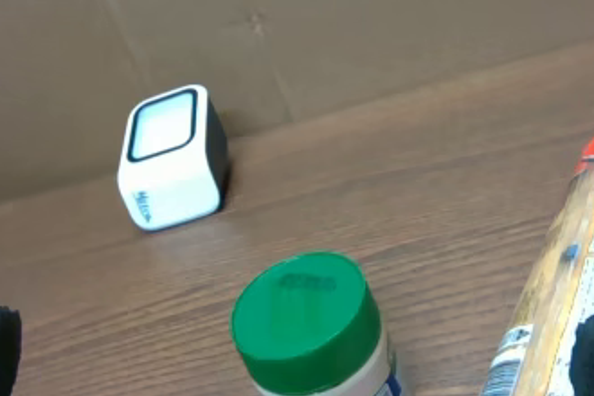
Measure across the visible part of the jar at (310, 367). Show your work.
Physical span ≈ 6.1 cm
Opposite edges: (258, 390), (387, 335)
Span in pixels = √((387 − 258)² + (390 − 335)²) = 140 px
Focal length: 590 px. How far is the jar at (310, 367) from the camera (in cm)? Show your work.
Distance = focal length × physical span ÷ span in pixels = 590 × 6.1 ÷ 140 = 25.7 cm
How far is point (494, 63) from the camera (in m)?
0.597
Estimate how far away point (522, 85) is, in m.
0.542
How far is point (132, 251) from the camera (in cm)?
52.9
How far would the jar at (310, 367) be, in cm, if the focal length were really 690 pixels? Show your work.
Distance = focal length × physical span ÷ span in pixels = 690 × 6.1 ÷ 140 = 30.1 cm
